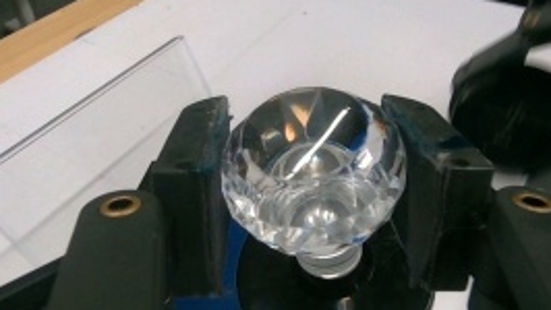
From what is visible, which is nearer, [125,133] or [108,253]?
[108,253]

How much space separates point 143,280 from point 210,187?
0.96 inches

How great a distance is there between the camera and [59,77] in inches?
15.29

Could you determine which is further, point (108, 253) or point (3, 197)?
point (3, 197)

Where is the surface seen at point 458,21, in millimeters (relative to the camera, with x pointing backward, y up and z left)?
(-456, 136, -187)

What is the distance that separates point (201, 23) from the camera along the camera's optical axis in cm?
45.4

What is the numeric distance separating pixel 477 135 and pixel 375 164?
0.131m

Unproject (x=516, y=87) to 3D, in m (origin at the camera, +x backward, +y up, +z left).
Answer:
(-0.195, 0.030, -0.106)

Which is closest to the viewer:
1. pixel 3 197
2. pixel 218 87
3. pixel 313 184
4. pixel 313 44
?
pixel 313 184

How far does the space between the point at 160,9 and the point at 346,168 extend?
17.29 inches

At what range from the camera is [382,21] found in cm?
45.6

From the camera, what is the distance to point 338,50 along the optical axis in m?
0.420

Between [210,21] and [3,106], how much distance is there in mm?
203

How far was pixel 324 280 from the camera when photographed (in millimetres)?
100

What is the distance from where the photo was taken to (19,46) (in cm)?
45.5

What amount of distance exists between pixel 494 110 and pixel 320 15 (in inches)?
11.85

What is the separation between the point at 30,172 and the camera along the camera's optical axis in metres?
0.205

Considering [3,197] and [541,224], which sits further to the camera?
[3,197]

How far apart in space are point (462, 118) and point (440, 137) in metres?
0.122

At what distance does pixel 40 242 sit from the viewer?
0.265 m

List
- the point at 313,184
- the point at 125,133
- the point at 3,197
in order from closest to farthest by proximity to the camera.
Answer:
the point at 313,184 → the point at 3,197 → the point at 125,133

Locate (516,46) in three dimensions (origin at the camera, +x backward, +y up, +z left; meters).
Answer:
(-0.200, 0.049, -0.108)

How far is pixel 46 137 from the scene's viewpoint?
0.208 meters
